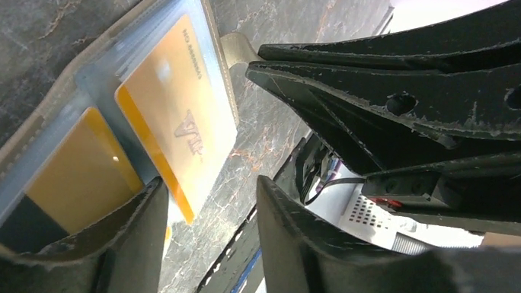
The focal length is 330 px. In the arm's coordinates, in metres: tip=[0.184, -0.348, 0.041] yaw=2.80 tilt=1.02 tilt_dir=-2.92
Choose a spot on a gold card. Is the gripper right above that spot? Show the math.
Gold card: at (177, 119)
Going straight down, the gripper lands at: (183, 173)
Error right in the picture ~ 0.000 m
Error up in the picture ~ 0.028 m
Picture right, in the arm's axes = (cos(yaw), sin(yaw)) = (cos(2.80), sin(2.80)) = (-0.942, 0.335)
Picture up, in the arm's axes = (-sin(yaw), cos(yaw)) = (-0.335, -0.942)
Move = error right * picture right + error up * picture up = 0.000 * (-0.942, 0.335) + 0.028 * (-0.335, -0.942) = (-0.009, -0.026) m
Goal = tip + move = (0.184, -0.348) + (-0.009, -0.026) = (0.175, -0.374) m
Length of the move = sqrt((-0.009)**2 + (-0.026)**2) = 0.028 m
Lined up (within 0.02 m)? 0.028 >= 0.02, so no
